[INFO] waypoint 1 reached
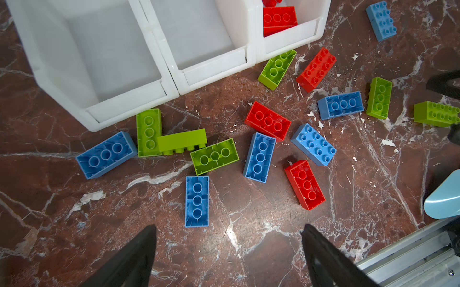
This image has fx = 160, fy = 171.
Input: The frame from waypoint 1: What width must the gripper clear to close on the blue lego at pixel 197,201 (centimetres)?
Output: approximately 3.2 cm
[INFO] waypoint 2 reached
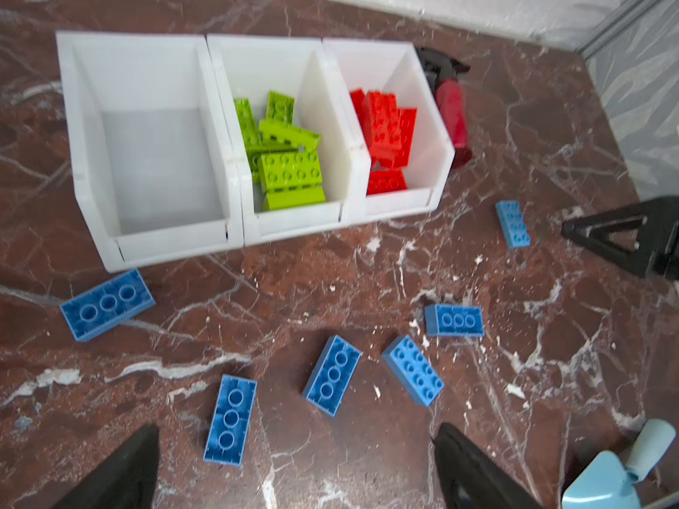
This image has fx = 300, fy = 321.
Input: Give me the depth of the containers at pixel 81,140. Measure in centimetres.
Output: approximately 23.2 cm
